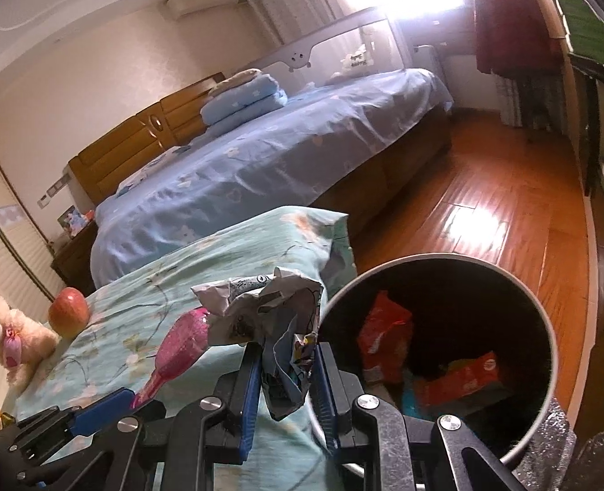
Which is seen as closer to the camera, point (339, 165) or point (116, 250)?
point (116, 250)

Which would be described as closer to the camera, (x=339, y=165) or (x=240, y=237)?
(x=240, y=237)

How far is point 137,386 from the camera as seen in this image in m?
0.21

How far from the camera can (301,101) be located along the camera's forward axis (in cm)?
145.5

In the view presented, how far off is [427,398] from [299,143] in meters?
0.67

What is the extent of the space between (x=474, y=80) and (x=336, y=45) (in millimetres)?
1105

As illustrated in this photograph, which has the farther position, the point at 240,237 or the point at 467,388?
the point at 240,237

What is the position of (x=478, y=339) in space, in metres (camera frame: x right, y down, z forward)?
(0.182, 0.089, 0.230)

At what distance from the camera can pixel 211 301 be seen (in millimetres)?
106

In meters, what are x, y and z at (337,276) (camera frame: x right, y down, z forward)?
(0.062, 0.052, 0.475)

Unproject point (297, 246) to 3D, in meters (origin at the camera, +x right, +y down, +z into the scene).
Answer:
(-0.005, 0.001, 0.307)

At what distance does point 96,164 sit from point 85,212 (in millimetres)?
423

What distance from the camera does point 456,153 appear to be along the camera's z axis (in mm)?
1364

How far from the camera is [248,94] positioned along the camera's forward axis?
4.900 ft

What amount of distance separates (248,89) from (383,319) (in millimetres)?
1655

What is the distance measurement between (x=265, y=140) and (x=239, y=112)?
3.487ft

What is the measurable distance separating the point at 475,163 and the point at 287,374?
5.034ft

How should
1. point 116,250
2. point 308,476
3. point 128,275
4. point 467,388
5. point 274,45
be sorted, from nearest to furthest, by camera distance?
point 308,476
point 467,388
point 128,275
point 116,250
point 274,45

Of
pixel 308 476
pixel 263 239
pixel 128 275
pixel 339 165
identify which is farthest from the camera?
pixel 339 165

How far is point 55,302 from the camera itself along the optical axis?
330mm

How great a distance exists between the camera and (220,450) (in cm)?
5.7

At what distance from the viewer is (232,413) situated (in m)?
0.07

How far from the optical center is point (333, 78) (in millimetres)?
1736
